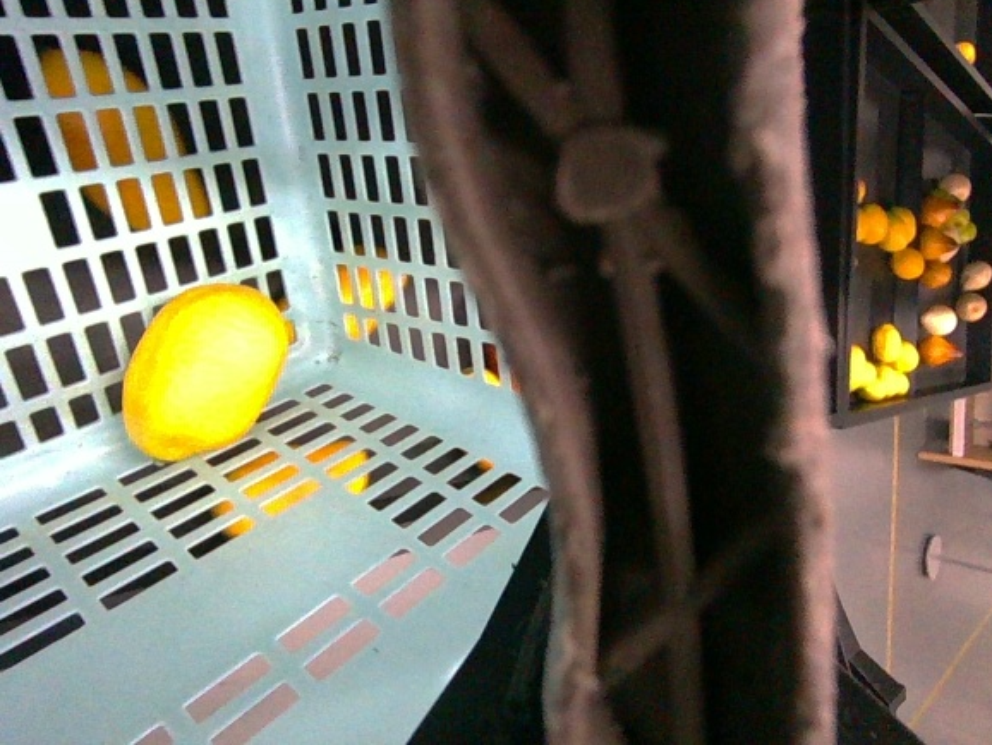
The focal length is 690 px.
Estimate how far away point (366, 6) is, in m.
0.283
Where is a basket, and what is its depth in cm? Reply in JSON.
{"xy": [292, 586], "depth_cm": 24.3}
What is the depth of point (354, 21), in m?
0.289
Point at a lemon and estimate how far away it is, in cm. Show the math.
Location: (208, 359)
Edges: (153, 457), (251, 288)
Span in pixels = √((251 − 153)² + (457 − 288)²) = 195 px
Real span ≈ 8.3 cm
Distance from the camera = focal length × real span / span in pixels = 690 × 8.3 / 195 = 29.4 cm
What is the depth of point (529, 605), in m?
0.082
